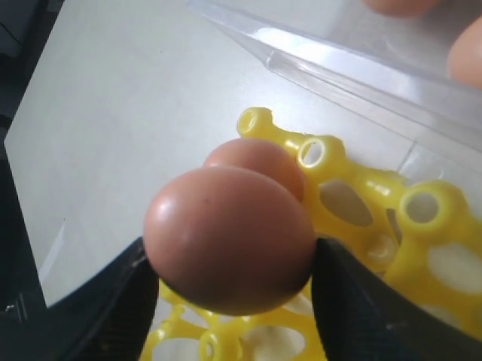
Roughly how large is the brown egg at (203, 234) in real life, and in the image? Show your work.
True span ≈ 4.5 cm
Edge pixels: (145, 223), (312, 257)
Apparent span = sqrt((312 - 145)^2 + (257 - 223)^2) = 170 px
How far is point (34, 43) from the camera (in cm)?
139.4
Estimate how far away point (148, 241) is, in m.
0.092
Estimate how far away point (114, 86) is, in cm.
40.9
